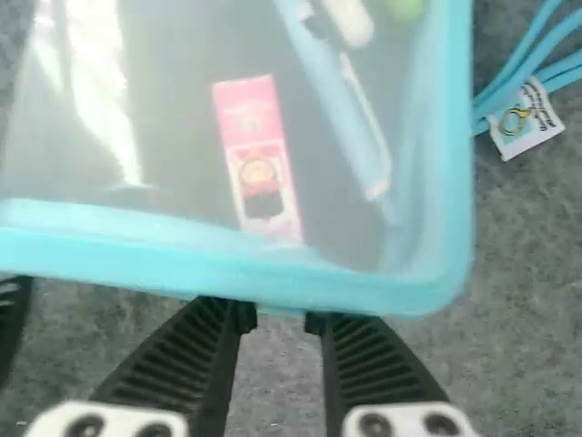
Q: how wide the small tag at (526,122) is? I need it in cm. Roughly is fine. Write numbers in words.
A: Three centimetres.
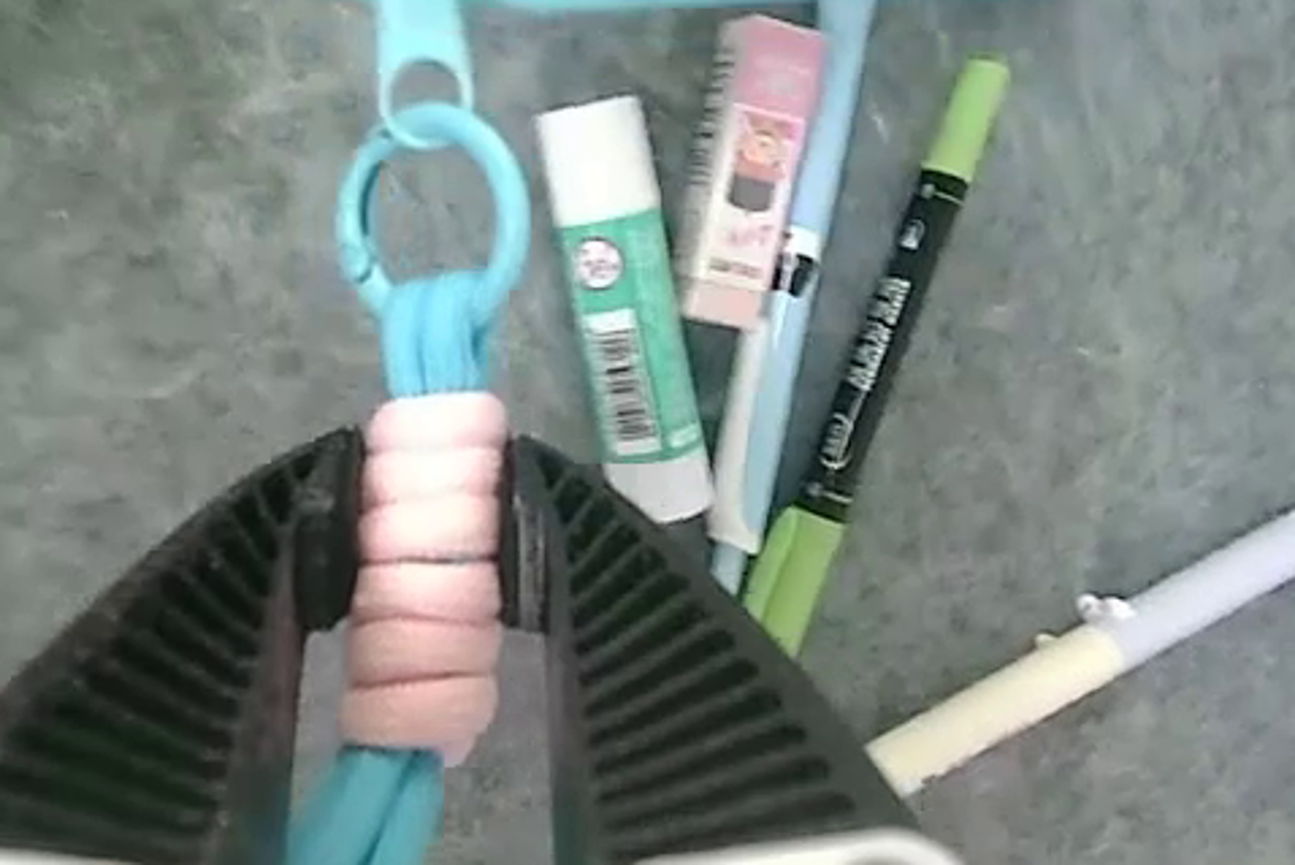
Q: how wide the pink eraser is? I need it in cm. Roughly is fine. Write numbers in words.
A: Two centimetres.
